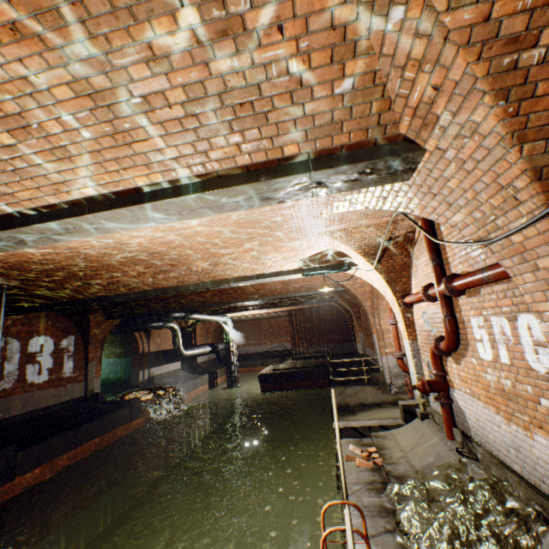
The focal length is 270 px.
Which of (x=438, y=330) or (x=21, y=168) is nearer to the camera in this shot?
(x=21, y=168)

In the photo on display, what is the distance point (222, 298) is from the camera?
12.6 metres

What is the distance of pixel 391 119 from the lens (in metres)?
2.38

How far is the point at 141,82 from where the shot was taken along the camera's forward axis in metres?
1.98

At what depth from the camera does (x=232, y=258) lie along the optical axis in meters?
6.83

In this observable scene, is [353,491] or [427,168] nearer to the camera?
[427,168]

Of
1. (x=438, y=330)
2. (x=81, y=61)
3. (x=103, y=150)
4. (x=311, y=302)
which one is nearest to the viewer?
(x=81, y=61)

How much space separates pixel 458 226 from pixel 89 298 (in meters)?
9.74

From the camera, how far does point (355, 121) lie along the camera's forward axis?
7.77ft

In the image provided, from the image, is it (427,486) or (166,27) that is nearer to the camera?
(166,27)

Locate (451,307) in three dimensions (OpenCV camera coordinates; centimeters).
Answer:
(303, 56, 470)

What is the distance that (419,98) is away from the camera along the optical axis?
2.10m

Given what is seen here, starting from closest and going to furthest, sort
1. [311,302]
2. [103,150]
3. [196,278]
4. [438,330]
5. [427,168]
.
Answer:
[103,150] → [427,168] → [438,330] → [196,278] → [311,302]

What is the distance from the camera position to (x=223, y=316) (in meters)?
21.2

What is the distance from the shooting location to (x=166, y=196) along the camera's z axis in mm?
2926

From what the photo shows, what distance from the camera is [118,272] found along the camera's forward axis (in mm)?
7102

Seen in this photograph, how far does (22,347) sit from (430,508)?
14329mm

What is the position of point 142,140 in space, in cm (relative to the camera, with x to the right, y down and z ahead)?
(-116, -118, 241)

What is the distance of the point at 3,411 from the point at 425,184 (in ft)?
49.1

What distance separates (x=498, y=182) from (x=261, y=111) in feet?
6.71

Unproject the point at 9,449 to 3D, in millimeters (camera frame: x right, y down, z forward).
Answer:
(-7934, 5217, 8203)

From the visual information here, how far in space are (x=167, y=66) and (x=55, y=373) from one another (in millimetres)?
14965

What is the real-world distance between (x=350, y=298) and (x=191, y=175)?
575 inches
